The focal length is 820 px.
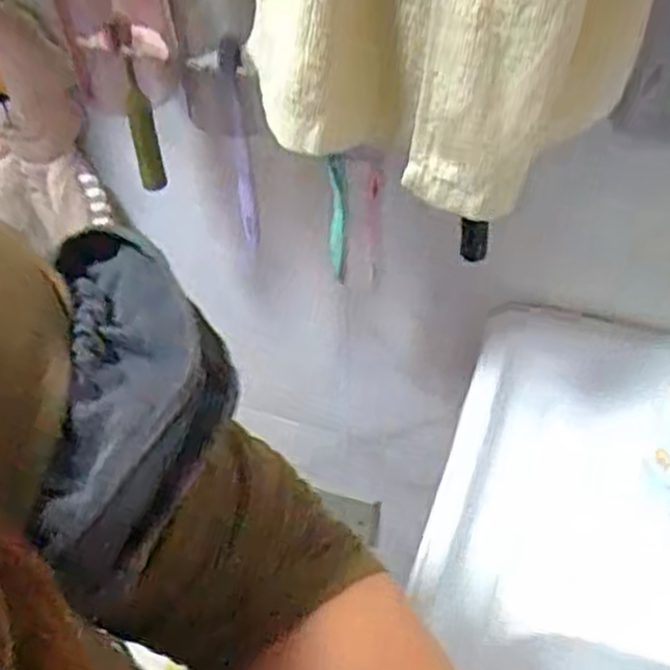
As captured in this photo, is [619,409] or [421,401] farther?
[421,401]

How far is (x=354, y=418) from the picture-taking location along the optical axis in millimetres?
927

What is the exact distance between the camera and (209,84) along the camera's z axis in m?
0.58

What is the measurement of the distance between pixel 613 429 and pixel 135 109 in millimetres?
442

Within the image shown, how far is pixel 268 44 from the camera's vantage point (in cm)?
49.9

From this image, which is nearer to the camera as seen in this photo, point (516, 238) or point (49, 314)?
point (49, 314)

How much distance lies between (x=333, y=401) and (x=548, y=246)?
12.23 inches

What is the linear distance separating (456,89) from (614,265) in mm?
353

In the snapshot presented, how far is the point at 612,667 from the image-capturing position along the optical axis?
1.934 feet

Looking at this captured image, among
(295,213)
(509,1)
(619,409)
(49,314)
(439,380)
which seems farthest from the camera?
(439,380)

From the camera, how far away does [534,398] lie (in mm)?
698

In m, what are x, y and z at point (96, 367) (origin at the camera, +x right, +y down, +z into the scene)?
(-0.069, 0.010, 0.239)

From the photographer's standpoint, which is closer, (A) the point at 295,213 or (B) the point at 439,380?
(A) the point at 295,213

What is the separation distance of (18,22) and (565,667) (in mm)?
671

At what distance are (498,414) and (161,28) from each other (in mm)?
390

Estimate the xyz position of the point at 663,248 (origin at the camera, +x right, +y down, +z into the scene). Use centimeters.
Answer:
(26.6, -6.6, 69.4)

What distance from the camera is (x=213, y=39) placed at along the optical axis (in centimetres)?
55.6

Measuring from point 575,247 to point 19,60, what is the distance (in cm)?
49.3

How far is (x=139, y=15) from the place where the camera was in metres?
0.58

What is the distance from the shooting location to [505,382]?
2.339 feet

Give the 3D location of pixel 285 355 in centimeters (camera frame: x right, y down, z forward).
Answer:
(-5.4, 2.6, 90.0)

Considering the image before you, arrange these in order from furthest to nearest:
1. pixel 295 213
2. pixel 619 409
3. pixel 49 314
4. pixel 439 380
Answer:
1. pixel 439 380
2. pixel 295 213
3. pixel 619 409
4. pixel 49 314

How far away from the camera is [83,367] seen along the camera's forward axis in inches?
9.34
